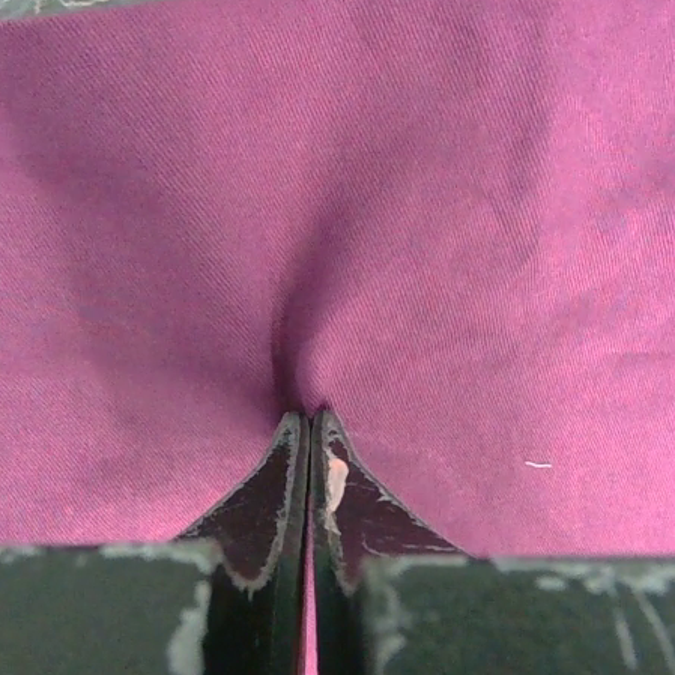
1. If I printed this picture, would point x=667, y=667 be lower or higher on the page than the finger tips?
Lower
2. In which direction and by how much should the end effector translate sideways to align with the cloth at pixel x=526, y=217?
1.9 inches to the right
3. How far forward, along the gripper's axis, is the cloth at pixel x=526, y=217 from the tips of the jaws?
About 1.1 inches
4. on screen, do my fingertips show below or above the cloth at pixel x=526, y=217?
Below
